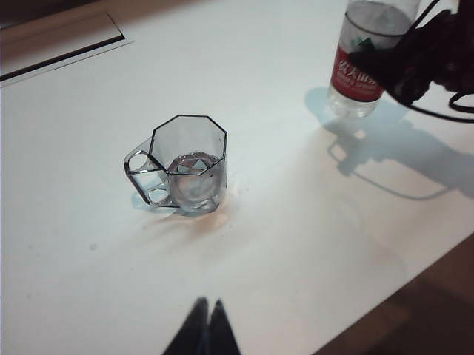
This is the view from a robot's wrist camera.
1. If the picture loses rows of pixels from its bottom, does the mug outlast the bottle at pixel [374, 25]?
no
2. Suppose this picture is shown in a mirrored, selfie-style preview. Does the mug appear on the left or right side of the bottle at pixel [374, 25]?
right
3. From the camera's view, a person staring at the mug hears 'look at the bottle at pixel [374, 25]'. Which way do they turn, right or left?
right
